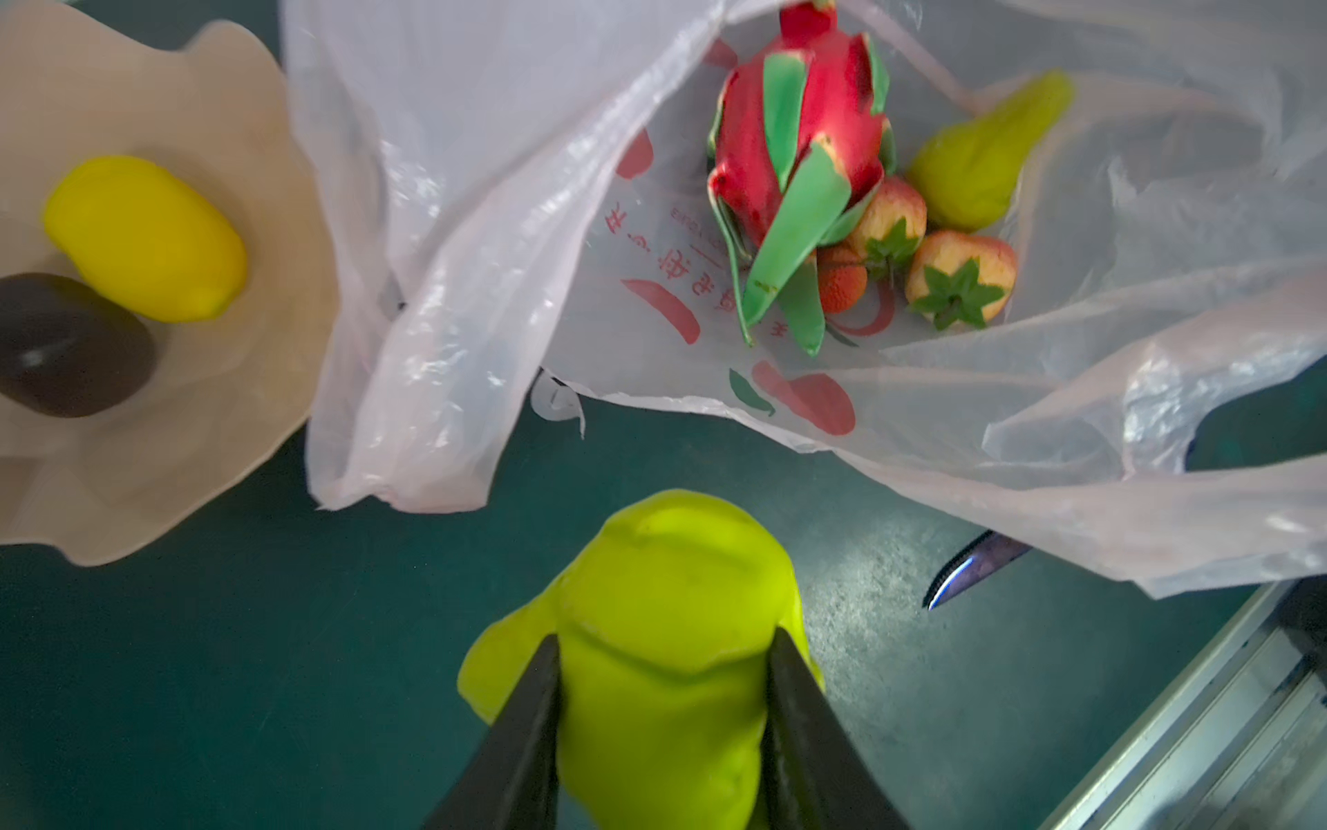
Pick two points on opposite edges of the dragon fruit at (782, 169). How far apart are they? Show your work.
Real span ≈ 9.1 cm
Opposite edges: (710, 152), (874, 192)
Span in pixels = sqrt((874 - 710)^2 + (192 - 152)^2) = 169 px
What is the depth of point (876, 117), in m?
0.241
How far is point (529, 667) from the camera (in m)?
0.086
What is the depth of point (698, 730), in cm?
7.8
